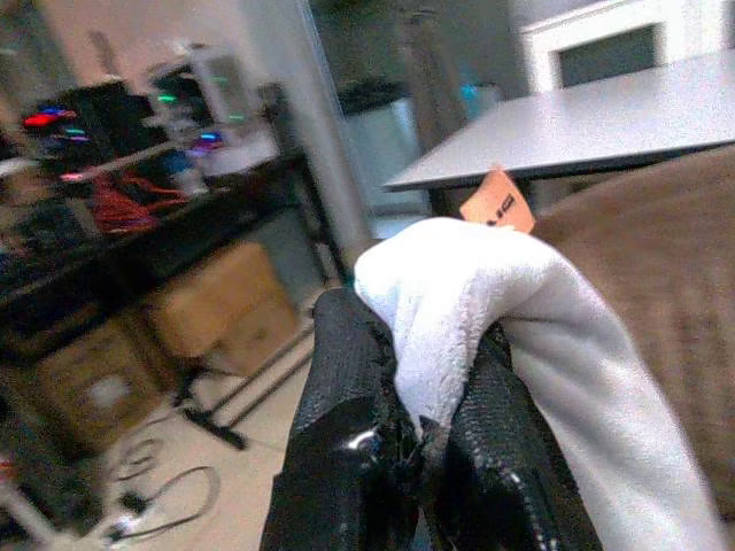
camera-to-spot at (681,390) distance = 0.453m
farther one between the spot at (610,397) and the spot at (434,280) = The spot at (610,397)
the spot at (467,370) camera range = 0.063m
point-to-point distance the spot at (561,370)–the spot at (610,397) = 0.010m
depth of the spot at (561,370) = 0.097m
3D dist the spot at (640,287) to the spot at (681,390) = 0.107m
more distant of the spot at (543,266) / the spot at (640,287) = The spot at (640,287)
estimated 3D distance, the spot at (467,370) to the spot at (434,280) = 0.014m
